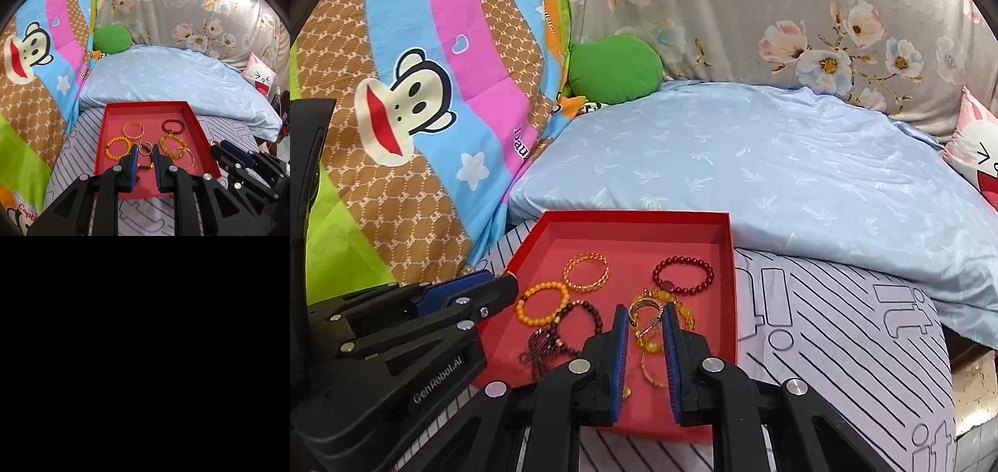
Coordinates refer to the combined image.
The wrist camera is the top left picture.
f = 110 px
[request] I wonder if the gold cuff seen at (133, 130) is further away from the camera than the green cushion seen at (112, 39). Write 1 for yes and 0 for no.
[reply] 0
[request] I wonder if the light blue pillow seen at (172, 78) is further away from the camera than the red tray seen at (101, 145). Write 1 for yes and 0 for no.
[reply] 1
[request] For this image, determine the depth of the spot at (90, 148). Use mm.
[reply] Approximately 251 mm.
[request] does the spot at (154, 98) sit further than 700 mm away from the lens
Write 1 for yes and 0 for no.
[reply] 0
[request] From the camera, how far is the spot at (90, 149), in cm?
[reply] Approximately 24.7 cm.
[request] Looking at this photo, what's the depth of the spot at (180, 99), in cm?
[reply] Approximately 35.0 cm.
